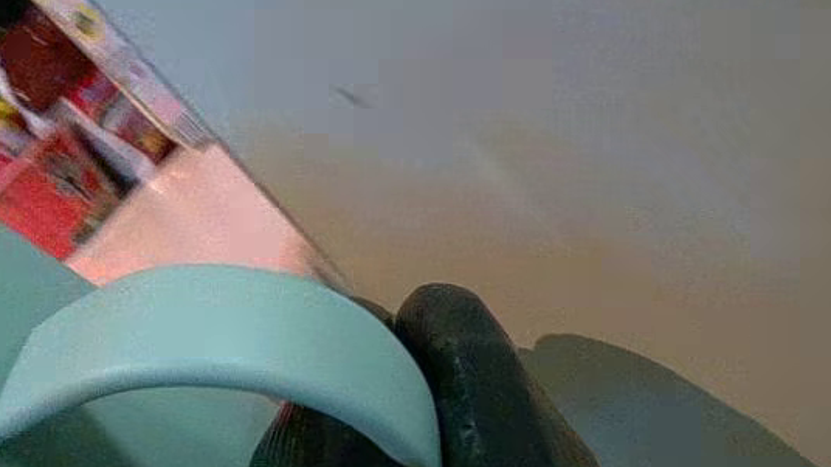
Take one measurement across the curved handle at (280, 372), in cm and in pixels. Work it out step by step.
Actual span ~ 4.5 cm
Edge pixels: (24, 346), (426, 387)
Apparent span = sqrt((426 - 24)**2 + (387 - 346)**2) = 404 px
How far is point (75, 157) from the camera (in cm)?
54.4
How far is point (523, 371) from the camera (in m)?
0.070
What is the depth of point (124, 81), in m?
0.473
